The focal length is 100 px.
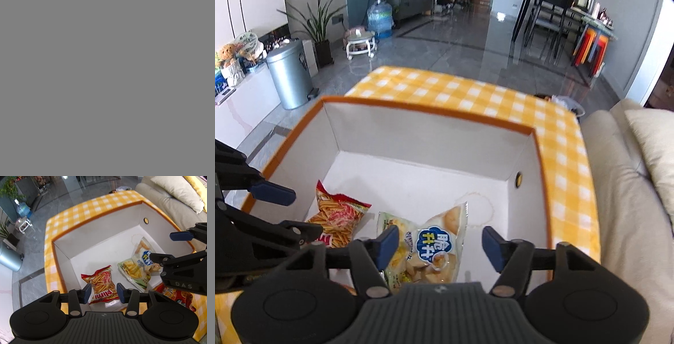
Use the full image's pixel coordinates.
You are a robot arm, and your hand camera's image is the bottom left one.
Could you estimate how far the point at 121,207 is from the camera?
23.4 centimetres

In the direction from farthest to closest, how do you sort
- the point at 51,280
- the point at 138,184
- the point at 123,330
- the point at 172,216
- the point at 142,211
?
the point at 138,184, the point at 172,216, the point at 51,280, the point at 142,211, the point at 123,330

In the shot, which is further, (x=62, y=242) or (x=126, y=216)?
(x=126, y=216)

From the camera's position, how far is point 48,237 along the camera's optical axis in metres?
0.391

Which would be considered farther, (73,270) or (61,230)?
(61,230)

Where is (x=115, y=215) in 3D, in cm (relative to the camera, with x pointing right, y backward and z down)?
(3.2, -25.1, -13.3)

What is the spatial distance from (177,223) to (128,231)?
38.0cm

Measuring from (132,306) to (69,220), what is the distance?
0.459 m

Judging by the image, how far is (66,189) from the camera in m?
1.719

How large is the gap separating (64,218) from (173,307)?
0.524 m

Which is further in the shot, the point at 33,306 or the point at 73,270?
the point at 73,270

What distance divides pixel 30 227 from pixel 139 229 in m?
1.748

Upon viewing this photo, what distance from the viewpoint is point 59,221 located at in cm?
42.8

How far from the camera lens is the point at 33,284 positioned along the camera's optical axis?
75.7 cm

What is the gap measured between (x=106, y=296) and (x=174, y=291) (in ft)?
0.585

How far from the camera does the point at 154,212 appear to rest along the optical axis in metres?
0.226

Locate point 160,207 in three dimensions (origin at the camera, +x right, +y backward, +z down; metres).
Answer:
(0.379, -0.495, -0.374)

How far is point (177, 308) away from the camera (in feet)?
0.174

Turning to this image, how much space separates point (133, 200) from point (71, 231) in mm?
399

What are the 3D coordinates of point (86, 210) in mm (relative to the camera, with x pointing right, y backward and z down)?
(-87, -425, -259)

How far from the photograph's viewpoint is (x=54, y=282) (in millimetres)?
290

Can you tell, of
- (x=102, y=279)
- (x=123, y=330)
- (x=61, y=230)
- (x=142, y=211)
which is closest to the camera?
(x=123, y=330)

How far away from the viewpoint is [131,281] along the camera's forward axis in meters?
0.245
